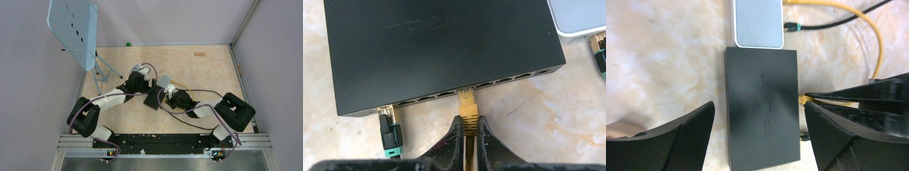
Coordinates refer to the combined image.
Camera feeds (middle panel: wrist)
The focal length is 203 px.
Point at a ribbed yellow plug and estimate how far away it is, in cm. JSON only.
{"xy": [468, 106], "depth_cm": 14.2}
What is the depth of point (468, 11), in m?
0.141
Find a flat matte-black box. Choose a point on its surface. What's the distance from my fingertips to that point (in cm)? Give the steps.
Where the fingertips would meet: pixel (472, 120), depth ≈ 14.9 cm
Flat matte-black box: pixel (434, 39), depth ≈ 13.8 cm
Ahead = object depth - fingertip depth = 13.8 - 14.9 = -1.1 cm
Right of the fingertips ≈ -2.6 cm
Down from the fingertips ≈ -5.7 cm
Total distance = sqrt(ahead^2 + right^2 + down^2) = sqrt((-1.1)^2 + (-2.6)^2 + (-5.7)^2) = 6.4 cm
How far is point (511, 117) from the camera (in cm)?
15.7
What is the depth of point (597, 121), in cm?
15.6
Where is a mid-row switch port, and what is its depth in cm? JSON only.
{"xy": [466, 90], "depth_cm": 14.6}
